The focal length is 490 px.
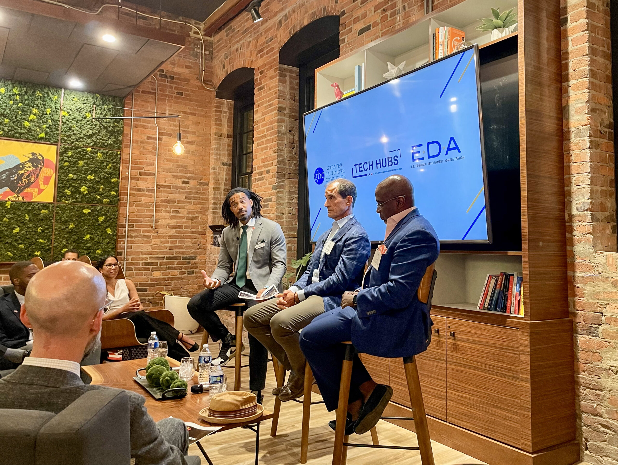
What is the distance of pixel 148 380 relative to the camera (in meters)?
2.43

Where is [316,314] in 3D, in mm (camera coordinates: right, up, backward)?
(42, -466, -2781)

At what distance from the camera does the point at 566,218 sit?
9.14ft

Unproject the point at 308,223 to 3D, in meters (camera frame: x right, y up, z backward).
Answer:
(0.00, 0.08, -4.52)

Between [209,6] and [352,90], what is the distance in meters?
3.60

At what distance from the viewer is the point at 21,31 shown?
191 inches

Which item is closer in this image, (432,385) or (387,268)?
(387,268)

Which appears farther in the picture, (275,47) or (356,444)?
(275,47)

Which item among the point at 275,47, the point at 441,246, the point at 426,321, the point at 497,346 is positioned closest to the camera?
the point at 426,321

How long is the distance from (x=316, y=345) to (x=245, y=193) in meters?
1.75

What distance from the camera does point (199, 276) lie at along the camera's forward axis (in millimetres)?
7312

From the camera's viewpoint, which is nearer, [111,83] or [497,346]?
[497,346]

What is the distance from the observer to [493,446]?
103 inches

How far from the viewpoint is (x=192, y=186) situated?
7305mm

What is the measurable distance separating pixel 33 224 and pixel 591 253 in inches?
244

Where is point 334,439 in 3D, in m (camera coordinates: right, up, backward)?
(0.13, -1.05, -2.48)

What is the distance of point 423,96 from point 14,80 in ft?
17.9

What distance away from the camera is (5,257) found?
605 cm

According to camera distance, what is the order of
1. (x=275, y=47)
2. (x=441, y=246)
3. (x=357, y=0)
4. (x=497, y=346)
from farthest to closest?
(x=275, y=47), (x=357, y=0), (x=441, y=246), (x=497, y=346)

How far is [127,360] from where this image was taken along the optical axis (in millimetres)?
3289

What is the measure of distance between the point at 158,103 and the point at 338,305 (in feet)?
17.6

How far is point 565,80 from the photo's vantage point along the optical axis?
9.23ft

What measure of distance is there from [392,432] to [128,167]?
5.33m
